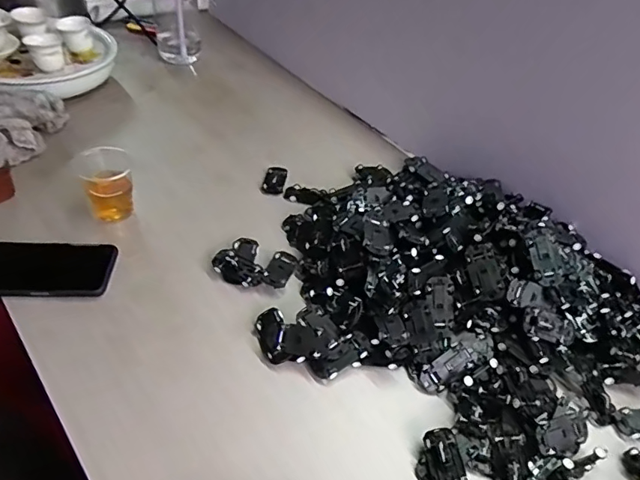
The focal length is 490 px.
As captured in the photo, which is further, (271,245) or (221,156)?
(221,156)

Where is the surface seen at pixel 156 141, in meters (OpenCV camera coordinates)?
(-0.266, -0.159, 0.820)

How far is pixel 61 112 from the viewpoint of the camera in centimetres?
72.2

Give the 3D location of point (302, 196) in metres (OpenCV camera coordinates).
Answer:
(-0.024, -0.059, 0.695)

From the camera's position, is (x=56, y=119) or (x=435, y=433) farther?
(x=56, y=119)

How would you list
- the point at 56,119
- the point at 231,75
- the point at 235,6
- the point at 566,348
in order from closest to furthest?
the point at 566,348, the point at 56,119, the point at 231,75, the point at 235,6

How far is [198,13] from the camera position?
114.2 centimetres

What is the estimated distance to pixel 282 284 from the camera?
1.847ft

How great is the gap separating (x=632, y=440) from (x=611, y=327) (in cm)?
11.5

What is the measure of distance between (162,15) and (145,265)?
2.278 feet

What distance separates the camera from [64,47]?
80.8 cm

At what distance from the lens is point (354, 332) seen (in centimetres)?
50.7

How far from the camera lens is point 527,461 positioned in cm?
42.3

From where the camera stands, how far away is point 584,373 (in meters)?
0.491

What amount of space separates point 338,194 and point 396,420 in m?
0.333

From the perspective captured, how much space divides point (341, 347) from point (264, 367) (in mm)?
83

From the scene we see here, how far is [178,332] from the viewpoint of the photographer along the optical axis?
0.521 meters

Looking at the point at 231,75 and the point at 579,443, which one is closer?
the point at 579,443

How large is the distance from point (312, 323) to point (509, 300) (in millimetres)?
211

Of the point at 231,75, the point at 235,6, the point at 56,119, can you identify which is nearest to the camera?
the point at 56,119

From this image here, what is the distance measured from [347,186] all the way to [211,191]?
0.194m

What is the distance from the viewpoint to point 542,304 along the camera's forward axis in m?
0.508

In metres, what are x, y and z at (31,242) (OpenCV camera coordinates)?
(-0.339, 0.006, 0.589)
